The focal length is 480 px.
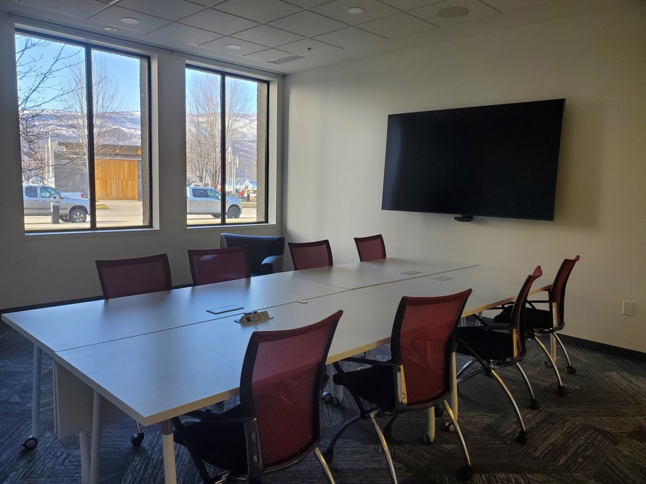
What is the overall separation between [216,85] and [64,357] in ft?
19.2

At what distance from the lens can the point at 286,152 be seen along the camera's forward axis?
7758mm

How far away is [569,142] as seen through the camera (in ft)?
15.7

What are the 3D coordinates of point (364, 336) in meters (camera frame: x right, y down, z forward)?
(0.21, 0.48, 2.41)

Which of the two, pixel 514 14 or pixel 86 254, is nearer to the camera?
pixel 514 14

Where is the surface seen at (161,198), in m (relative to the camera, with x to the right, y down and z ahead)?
(-2.19, -0.59, 6.47)

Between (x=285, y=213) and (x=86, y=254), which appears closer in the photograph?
(x=86, y=254)

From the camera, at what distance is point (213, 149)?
7148mm

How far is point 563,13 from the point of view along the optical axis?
15.2 feet

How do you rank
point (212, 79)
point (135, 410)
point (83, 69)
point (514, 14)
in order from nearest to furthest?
point (135, 410), point (514, 14), point (83, 69), point (212, 79)

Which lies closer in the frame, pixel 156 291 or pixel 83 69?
pixel 156 291

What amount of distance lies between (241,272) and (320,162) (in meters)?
3.60

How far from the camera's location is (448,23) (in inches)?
194

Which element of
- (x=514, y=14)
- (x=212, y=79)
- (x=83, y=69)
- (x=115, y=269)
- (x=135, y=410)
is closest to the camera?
(x=135, y=410)

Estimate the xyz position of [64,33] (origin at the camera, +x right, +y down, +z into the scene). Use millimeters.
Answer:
(-2921, -2367, 5414)

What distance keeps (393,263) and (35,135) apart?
4.35 metres

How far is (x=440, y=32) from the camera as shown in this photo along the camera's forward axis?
5.25m

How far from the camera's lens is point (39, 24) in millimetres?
5203

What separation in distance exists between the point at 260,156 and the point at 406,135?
2.81 m

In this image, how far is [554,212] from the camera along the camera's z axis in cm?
477

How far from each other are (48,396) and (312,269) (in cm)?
227

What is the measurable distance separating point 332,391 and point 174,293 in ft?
4.39

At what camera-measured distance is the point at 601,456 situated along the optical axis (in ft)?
9.30
